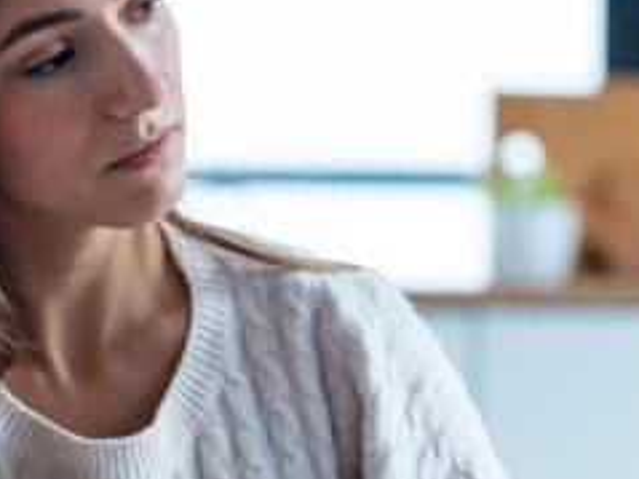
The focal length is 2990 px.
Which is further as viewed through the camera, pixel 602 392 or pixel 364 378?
pixel 602 392

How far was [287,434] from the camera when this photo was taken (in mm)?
2052

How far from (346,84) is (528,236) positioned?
45 centimetres

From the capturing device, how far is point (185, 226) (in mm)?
2158

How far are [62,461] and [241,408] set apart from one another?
0.44 ft

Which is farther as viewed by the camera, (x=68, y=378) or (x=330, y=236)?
(x=330, y=236)

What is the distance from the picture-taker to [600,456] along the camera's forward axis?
12.9ft

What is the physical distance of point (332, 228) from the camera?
4.34m

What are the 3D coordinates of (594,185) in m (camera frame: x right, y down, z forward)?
(0.38, -0.07, 4.18)

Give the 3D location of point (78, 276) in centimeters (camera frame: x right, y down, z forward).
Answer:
(-17, 3, 208)

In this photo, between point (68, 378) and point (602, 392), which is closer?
point (68, 378)

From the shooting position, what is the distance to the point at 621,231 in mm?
4149

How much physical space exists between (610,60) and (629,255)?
403 mm

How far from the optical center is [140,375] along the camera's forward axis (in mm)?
2082

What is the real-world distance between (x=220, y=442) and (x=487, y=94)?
218 centimetres

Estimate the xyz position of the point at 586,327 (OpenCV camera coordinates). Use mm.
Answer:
(350, 116, 3935)

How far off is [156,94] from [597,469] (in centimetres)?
209

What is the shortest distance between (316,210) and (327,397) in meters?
2.26

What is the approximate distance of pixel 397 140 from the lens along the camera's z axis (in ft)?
14.2

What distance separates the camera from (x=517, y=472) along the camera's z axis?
3.91 m

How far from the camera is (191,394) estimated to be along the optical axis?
2.06 meters
